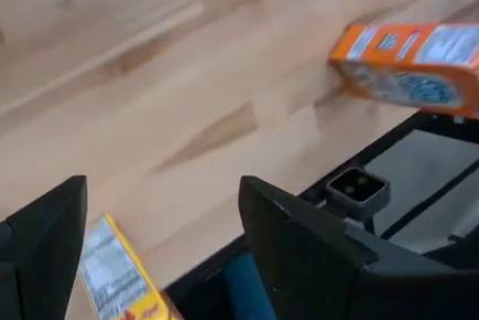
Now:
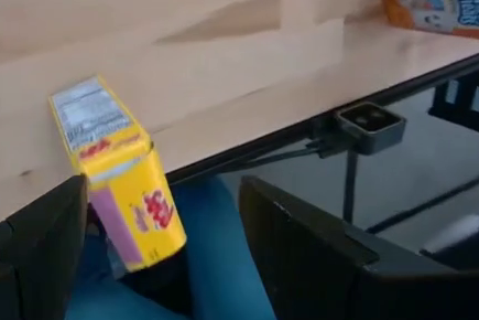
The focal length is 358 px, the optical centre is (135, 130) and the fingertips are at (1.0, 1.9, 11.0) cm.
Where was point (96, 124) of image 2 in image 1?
[117, 288]
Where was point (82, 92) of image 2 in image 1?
[96, 239]
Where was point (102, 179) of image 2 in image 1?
out of view
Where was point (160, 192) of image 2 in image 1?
out of view
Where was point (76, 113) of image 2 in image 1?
[97, 271]
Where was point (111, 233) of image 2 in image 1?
out of view
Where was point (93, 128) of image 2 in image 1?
[115, 295]
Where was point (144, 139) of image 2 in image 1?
[163, 312]
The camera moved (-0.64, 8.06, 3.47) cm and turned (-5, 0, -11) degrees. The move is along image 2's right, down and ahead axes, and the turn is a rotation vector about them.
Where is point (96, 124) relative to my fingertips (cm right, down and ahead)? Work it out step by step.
Match in image 1: (117, 288)
Lens distortion: small
Without the rotation = (117, 288) rotated by (5, 0, 11) degrees = (92, 246)
Parallax in y = 246 − 124 = 122 px
Pixels from centre = 246 − 130 = 116 px
Depth = (focal length × move down − pixels from centre × move ahead) / parallax = (358 × 8.06 − 116 × 3.47) / 122 = (2885.48 − 402.52) / 122 = 2482.96 / 122 = 20.4 cm
Right of the camera = (x − centre x) × depth / focal length = (96 − 135) × 20.4 / 358 = -2.2 cm
Down from the camera = (y − centre y) × depth / focal length = (124 − 130) × 20.4 / 358 = -0.3 cm
Offset = (right, down, depth) − fingertips = (-2.2, -0.3, 20.4) − (1.0, 1.9, 11.0) = (-3.2, -2.2, 9.4) cm
Between the fingers? no
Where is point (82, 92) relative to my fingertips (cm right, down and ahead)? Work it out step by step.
Match in image 1: (96, 239)
Lens distortion: small
Without the rotation = (96, 239) rotated by (5, 0, 11) degrees = (80, 197)
Parallax in y = 197 − 92 = 105 px
Pixels from centre = 197 − 130 = 67 px
Depth = (focal length × move down − pixels from centre × move ahead) / parallax = (358 × 8.06 − 67 × 3.47) / 105 = (2885.48 − 232.49) / 105 = 2652.99 / 105 = 25.3 cm
Right of the camera = (x − centre x) × depth / focal length = (82 − 135) × 25.3 / 358 = -3.7 cm
Down from the camera = (y − centre y) × depth / focal length = (92 − 130) × 25.3 / 358 = -2.7 cm
Offset = (right, down, depth) − fingertips = (-3.7, -2.7, 25.3) − (1.0, 1.9, 11.0) = (-4.7, -4.6, 14.3) cm
Between the fingers? no
